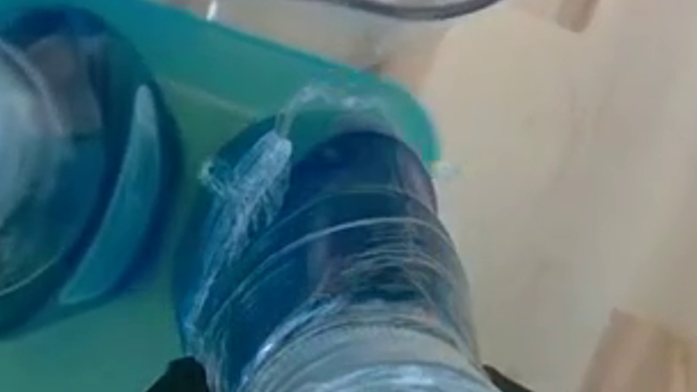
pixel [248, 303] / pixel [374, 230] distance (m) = 0.021
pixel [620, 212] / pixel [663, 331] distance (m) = 0.045
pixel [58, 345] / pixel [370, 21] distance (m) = 0.153
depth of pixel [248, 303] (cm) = 10.2
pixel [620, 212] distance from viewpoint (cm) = 27.2
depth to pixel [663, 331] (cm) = 27.1
